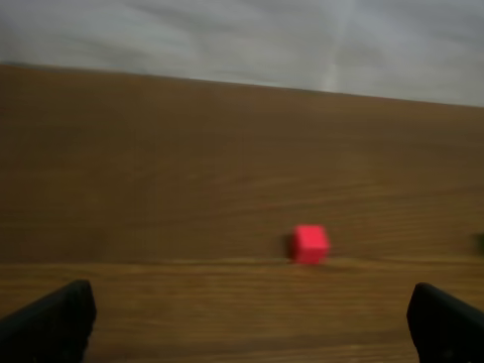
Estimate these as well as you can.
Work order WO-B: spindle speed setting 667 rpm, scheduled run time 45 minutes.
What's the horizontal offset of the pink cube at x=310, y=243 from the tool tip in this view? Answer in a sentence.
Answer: The sideways correction needed to align the end effector with the pink cube at x=310, y=243 is 1.9 inches to the right.
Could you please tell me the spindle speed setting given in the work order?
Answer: 667 rpm
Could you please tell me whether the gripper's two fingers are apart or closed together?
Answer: The gripper's two fingers are wide apart.
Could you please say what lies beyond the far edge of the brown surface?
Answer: A pale, whitish sheet-like area lies beyond the far edge.
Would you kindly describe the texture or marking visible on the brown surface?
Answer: It has a streaky wood grain with a horizontal line running across it.
